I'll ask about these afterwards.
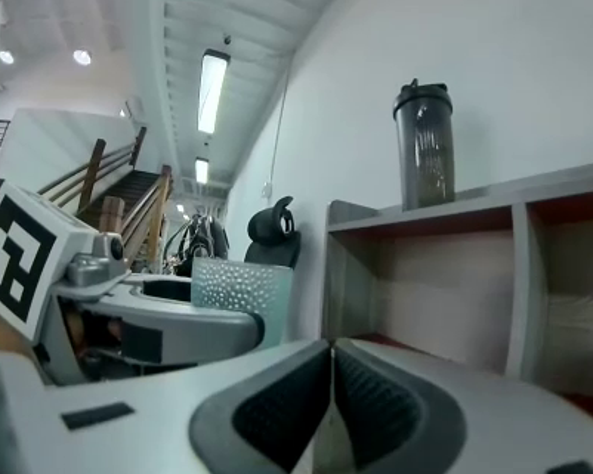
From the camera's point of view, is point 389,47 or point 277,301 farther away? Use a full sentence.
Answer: From the camera's viewpoint, the farther of point 277,301 and point 389,47 is point 389,47.
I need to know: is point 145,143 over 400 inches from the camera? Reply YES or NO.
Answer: NO
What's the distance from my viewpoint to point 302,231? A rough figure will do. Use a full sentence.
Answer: In this image, the depth of point 302,231 is roughly 33 inches.
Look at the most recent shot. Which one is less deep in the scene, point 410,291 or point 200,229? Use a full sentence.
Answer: Depth-wise, of point 410,291 and point 200,229, the nearer is point 410,291.
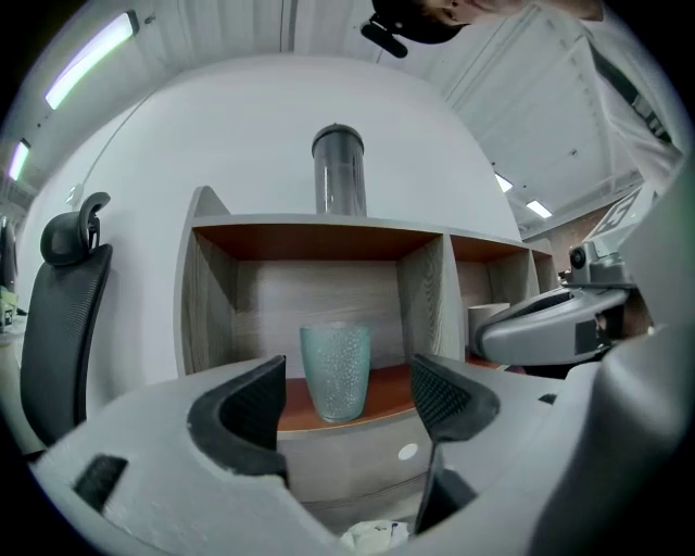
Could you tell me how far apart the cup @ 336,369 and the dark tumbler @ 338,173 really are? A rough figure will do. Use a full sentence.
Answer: Measured point to point, the cup @ 336,369 and the dark tumbler @ 338,173 are 9 inches apart.
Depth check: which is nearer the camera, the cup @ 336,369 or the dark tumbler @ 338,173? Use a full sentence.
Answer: Out of the cup @ 336,369 and the dark tumbler @ 338,173, closest to the camera is the cup.
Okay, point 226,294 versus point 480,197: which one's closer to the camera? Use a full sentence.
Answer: From the camera's viewpoint, the closer of point 226,294 and point 480,197 is point 226,294.
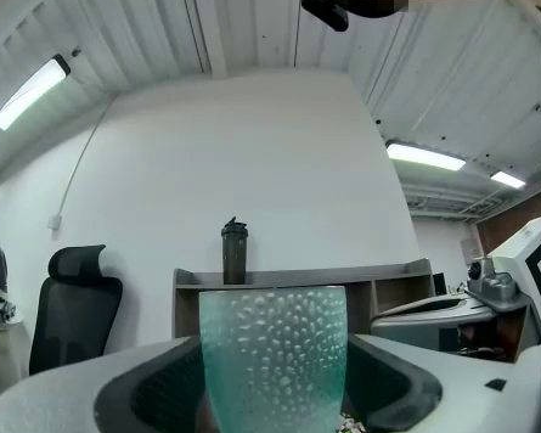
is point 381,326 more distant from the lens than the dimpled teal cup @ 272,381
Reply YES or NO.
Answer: YES
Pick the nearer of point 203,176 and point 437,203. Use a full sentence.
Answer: Between point 203,176 and point 437,203, the lens is nearest to point 203,176.
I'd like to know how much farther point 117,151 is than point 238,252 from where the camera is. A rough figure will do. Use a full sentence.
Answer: From the camera, point 117,151 is more distant than point 238,252 by 15 inches.
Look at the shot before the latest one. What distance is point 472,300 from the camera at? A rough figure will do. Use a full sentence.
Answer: Judging by eye, point 472,300 is 14 inches from the camera.
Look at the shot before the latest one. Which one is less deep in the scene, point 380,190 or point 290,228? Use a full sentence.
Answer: For point 380,190 versus point 290,228, closer to the camera is point 290,228.
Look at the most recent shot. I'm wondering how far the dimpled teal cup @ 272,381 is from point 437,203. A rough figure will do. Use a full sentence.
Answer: Between point 437,203 and the dimpled teal cup @ 272,381, the distance is 177 inches.
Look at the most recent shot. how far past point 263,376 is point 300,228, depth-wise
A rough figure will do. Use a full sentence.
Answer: Point 300,228 sits deeper in the scene than point 263,376, by 26 inches.
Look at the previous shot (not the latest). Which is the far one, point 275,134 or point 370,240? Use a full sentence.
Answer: As for point 275,134 and point 370,240, the farther away is point 275,134.
